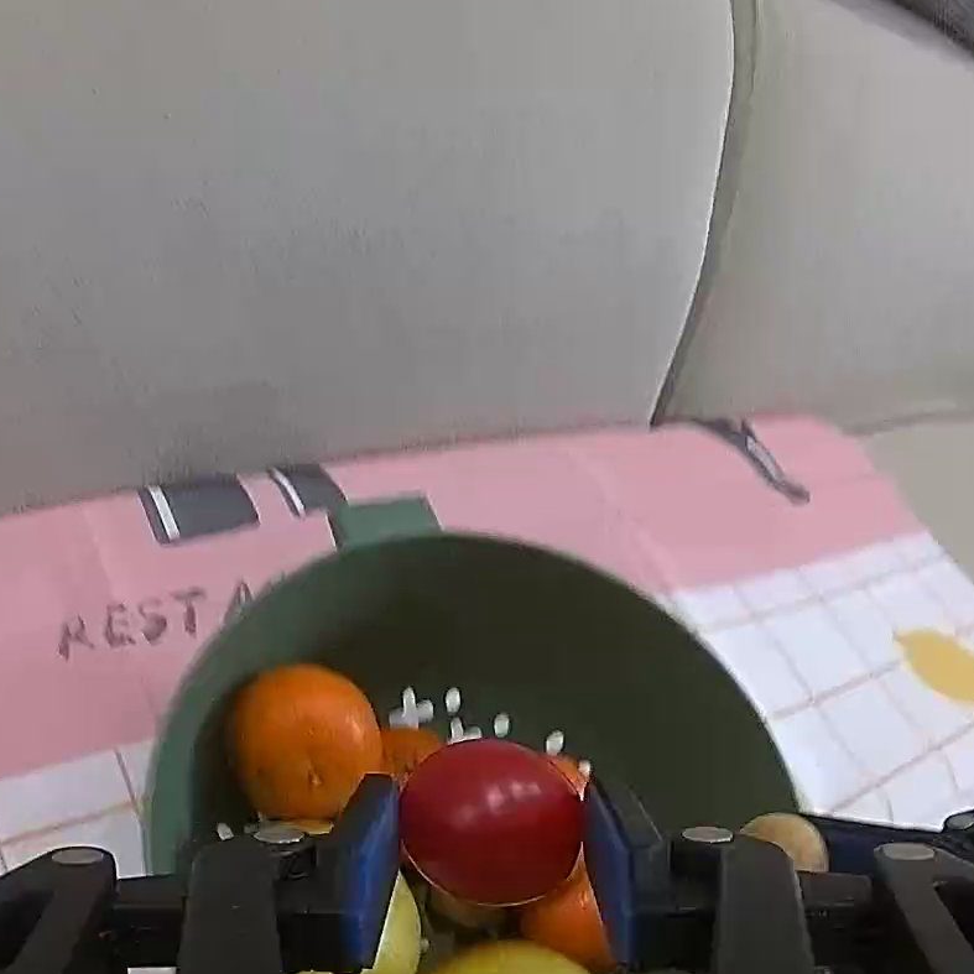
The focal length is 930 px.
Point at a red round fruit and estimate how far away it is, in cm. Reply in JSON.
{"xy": [487, 811], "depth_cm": 12.7}
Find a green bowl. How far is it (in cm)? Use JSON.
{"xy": [548, 642], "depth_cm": 30.4}
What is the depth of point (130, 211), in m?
0.294
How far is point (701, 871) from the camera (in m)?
0.101
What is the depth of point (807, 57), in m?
0.434
